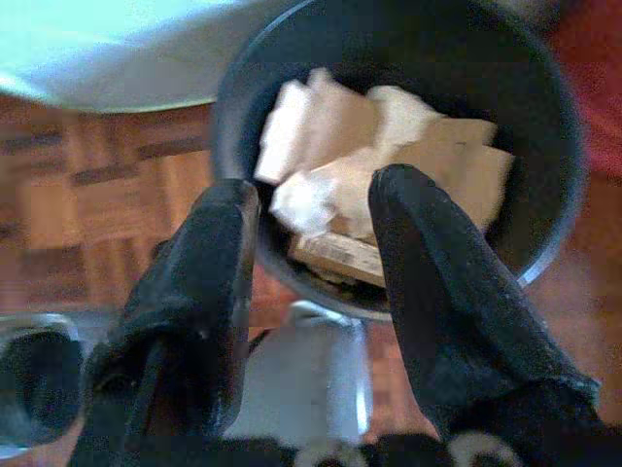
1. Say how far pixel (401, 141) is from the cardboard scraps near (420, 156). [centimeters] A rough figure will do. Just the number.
3
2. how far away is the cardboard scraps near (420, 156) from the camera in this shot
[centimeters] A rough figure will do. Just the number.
45
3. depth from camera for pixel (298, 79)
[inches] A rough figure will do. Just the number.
17
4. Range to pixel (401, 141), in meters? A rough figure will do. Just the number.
0.46
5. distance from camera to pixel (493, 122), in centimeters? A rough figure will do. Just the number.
41
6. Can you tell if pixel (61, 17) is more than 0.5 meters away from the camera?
no
